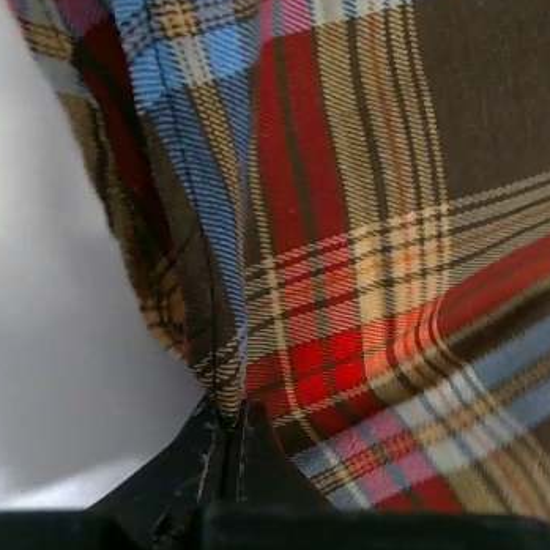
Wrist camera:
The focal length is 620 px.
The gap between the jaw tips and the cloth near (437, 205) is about 0.071 m.
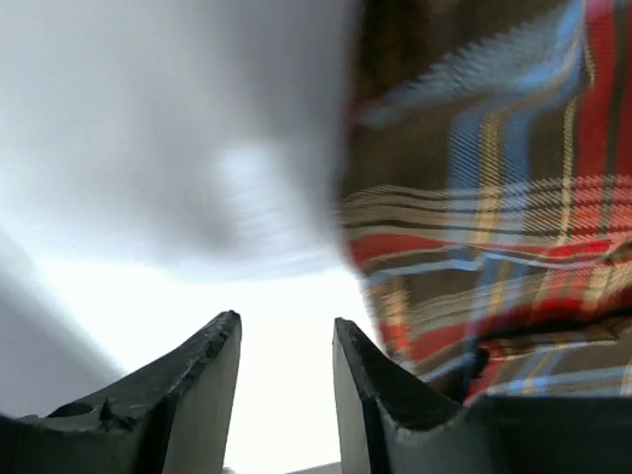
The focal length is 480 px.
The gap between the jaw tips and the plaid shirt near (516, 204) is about 0.081 m.
